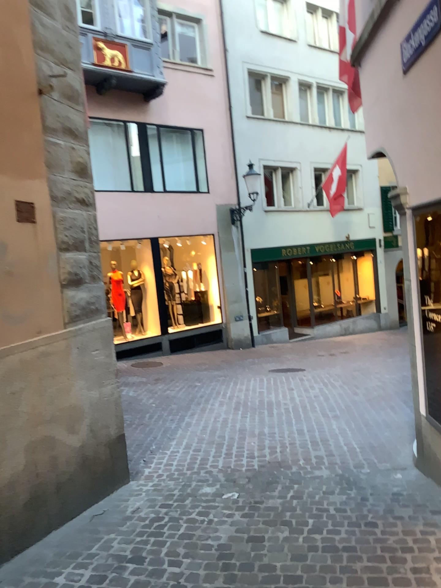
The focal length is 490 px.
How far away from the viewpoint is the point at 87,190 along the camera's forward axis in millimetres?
3832

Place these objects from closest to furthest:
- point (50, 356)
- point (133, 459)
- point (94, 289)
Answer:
point (50, 356) → point (94, 289) → point (133, 459)

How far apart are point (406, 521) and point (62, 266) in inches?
110

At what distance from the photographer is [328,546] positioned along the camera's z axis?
107 inches

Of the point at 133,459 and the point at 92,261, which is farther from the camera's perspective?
the point at 133,459

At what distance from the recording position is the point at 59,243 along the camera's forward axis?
3.46m

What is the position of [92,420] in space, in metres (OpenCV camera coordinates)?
(-0.97, 1.01, 3.70)

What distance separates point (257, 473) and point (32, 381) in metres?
1.97

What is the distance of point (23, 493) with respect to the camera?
9.62 ft

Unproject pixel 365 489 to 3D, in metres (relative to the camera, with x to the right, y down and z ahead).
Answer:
(1.05, 1.46, 3.53)

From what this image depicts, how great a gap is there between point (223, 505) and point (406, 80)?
319 cm

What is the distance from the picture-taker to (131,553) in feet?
9.30

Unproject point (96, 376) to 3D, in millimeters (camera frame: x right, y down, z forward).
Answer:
(-952, 689, 3777)

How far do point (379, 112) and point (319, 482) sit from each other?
3.04 meters

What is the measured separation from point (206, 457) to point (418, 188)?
2.88m

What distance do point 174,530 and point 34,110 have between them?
2872mm

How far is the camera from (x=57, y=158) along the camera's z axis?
11.5 feet

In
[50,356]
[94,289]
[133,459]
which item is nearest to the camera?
[50,356]

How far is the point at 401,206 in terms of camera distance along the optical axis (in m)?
3.66

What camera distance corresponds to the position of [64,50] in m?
3.67

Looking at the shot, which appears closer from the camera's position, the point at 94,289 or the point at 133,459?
the point at 94,289

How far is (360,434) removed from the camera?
190 inches
